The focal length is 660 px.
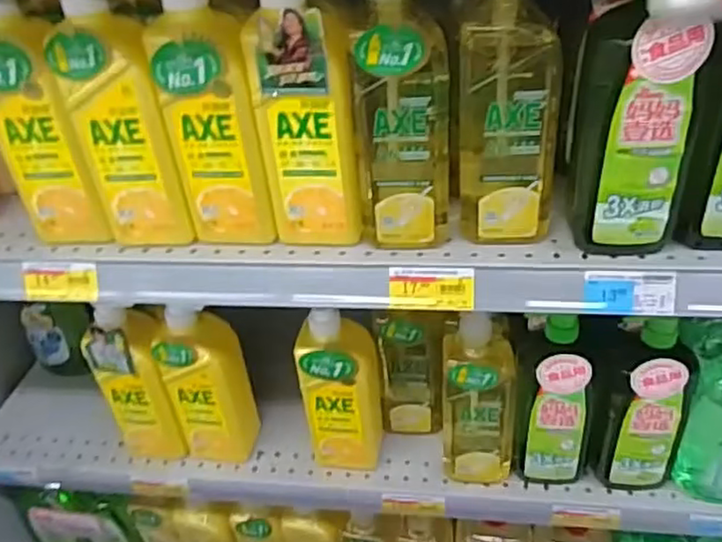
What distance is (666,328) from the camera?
2.224ft

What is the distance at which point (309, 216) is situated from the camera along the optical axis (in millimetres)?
623

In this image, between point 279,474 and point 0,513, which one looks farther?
point 0,513

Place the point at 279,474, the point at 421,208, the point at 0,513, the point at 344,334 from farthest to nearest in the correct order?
the point at 0,513, the point at 279,474, the point at 344,334, the point at 421,208

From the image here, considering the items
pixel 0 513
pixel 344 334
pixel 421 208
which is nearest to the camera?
pixel 421 208

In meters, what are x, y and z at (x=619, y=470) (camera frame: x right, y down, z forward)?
(0.305, 0.235, 0.773)

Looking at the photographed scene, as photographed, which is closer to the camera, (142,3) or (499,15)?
(499,15)

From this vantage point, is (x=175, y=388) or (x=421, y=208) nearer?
(x=421, y=208)

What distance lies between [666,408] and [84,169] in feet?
2.095

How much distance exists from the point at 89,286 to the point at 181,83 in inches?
9.50

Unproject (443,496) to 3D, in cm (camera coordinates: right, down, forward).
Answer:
(10.4, 28.2, 82.4)

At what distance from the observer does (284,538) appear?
981 millimetres

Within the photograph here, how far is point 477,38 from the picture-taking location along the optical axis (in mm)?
518

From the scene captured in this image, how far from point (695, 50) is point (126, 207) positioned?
50.6cm

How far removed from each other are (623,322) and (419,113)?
36.7cm

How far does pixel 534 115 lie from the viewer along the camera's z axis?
54.3 cm

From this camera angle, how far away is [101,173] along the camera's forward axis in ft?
2.019

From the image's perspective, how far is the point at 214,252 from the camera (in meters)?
0.655

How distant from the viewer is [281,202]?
62.1cm

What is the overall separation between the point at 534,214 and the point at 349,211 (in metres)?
0.169

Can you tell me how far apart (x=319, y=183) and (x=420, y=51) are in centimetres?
15.1

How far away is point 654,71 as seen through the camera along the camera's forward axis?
49.1 centimetres

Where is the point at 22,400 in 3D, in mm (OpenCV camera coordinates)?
(-515, 197, 1019)
